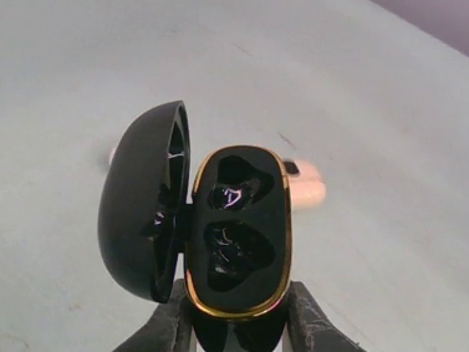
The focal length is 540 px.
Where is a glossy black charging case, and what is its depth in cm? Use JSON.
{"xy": [227, 226], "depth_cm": 12.0}
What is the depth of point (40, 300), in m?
0.31
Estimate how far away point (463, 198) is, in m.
0.46
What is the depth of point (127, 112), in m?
0.44
